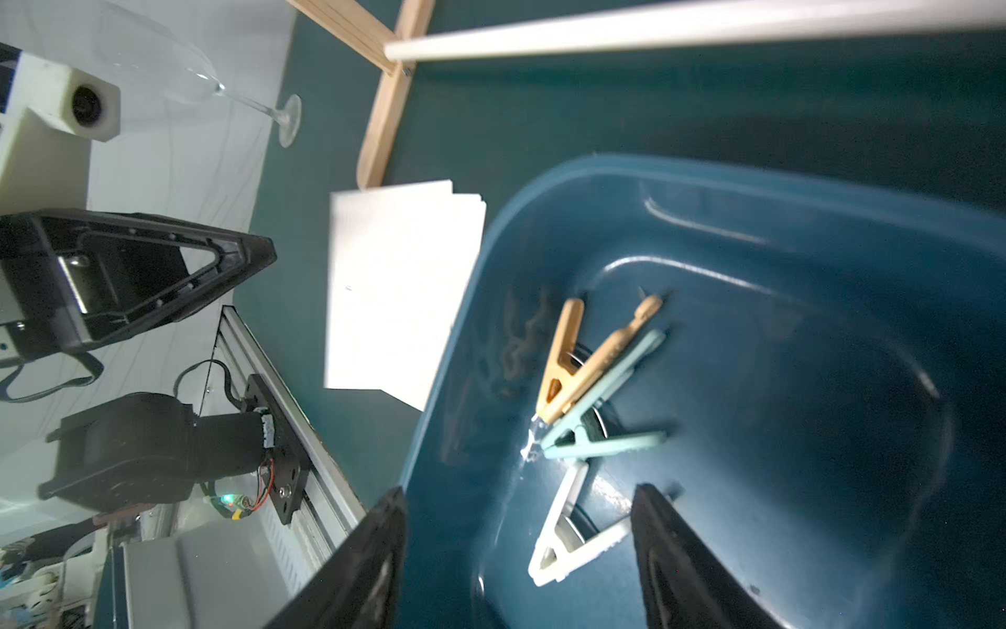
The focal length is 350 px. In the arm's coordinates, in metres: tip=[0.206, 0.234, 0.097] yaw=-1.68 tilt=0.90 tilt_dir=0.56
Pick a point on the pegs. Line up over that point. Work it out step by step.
Pegs: pixel (593, 375)
Going straight down, the gripper lands at: (633, 458)
Gap right in the image: about -0.015 m
Gap up in the image: about 0.035 m
Image right, in the arm's axes = (cos(yaw), sin(yaw)) = (cos(-1.68), sin(-1.68)) = (-0.109, -0.994)
Image up, in the arm's axes = (-sin(yaw), cos(yaw)) = (0.994, -0.109)
Move = gap right * image right + gap up * image up = -0.015 * (-0.109, -0.994) + 0.035 * (0.994, -0.109) = (0.036, 0.011) m
Goal = tip + move = (0.206, 0.234) + (0.036, 0.011) = (0.242, 0.245) m
Length of the move = sqrt(0.036^2 + 0.011^2) = 0.038 m
Lined up already (within 0.02 m)? 0.038 >= 0.02, so no
